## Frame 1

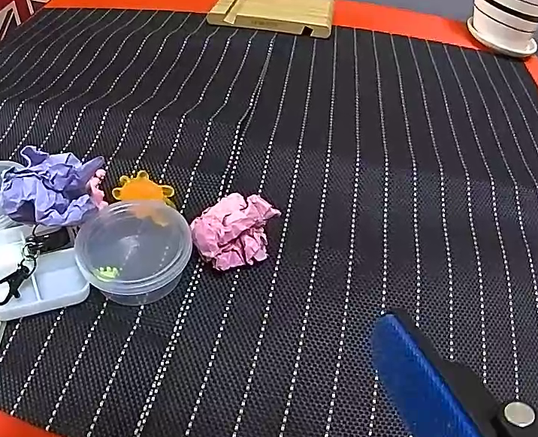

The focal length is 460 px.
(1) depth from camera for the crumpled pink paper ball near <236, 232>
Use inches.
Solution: 9.0 inches
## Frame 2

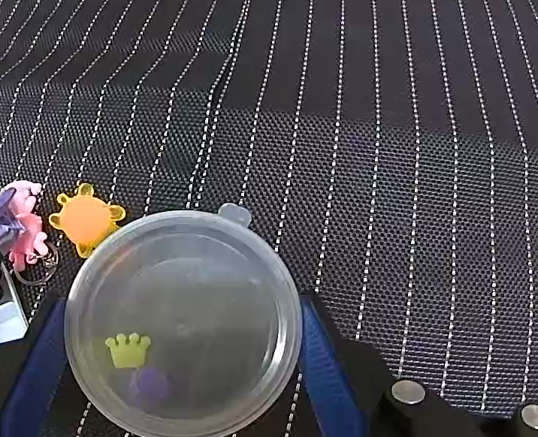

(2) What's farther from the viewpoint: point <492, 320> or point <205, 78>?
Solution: Point <205, 78>
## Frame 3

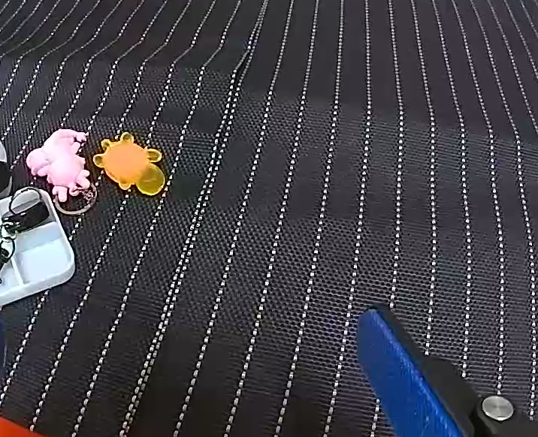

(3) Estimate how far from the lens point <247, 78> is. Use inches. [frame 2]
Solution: 9.5 inches
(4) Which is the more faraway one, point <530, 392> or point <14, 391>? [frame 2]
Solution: Point <530, 392>
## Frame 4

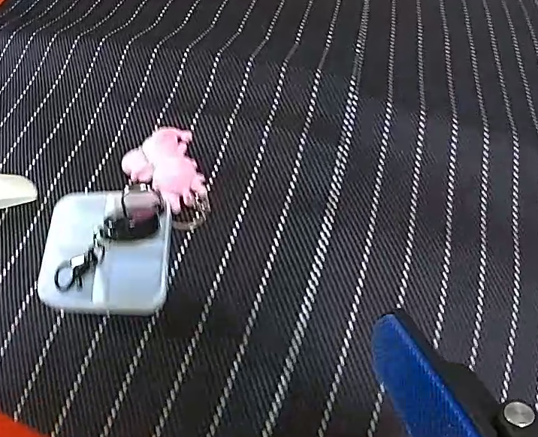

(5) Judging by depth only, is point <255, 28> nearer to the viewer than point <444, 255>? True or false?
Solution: False
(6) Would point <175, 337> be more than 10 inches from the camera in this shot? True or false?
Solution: False
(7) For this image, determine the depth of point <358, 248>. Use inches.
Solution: 8.4 inches
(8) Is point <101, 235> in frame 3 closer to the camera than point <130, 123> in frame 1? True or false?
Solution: True
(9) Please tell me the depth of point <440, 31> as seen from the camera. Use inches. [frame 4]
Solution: 11.8 inches
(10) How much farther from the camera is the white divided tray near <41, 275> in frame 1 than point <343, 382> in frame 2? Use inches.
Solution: 5.1 inches
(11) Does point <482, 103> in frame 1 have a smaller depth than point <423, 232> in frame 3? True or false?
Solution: False
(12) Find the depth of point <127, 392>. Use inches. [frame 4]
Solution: 6.9 inches
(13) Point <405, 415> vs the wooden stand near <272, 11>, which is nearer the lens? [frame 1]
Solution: Point <405, 415>
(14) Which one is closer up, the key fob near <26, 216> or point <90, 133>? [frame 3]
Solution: The key fob near <26, 216>
